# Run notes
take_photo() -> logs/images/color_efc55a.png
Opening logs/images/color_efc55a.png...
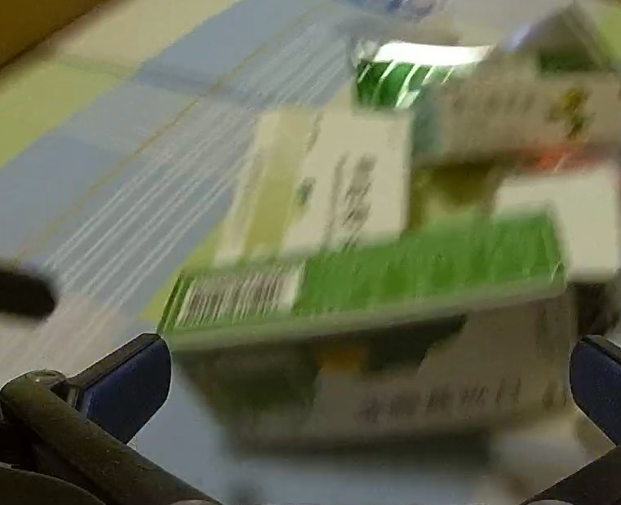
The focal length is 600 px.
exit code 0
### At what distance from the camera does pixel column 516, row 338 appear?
approximately 15.4 cm

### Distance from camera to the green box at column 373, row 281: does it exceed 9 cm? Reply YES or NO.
YES

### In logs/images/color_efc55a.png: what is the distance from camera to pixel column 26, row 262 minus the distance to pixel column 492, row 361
approximately 10.6 cm

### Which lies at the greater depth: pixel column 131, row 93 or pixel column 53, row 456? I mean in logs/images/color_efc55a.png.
pixel column 131, row 93

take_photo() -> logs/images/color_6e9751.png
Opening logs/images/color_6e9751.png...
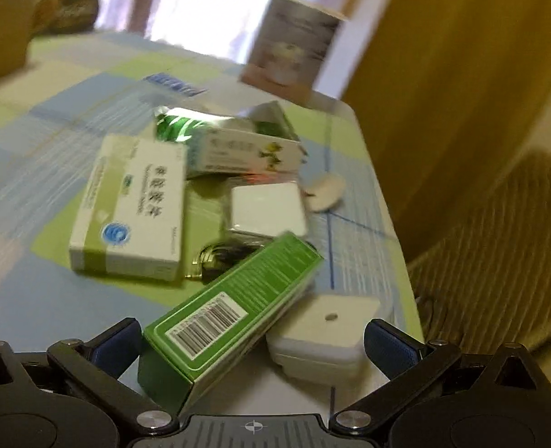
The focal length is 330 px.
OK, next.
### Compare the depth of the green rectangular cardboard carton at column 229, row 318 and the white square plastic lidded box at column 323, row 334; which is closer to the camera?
the green rectangular cardboard carton

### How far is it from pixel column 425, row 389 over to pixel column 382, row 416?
approximately 1.5 cm

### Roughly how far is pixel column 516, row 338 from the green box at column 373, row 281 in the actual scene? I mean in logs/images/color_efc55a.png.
approximately 4.1 cm

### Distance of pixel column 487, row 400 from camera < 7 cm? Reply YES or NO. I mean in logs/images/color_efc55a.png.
NO

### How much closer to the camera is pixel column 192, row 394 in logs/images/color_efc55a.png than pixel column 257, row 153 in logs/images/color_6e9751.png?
9.4 cm

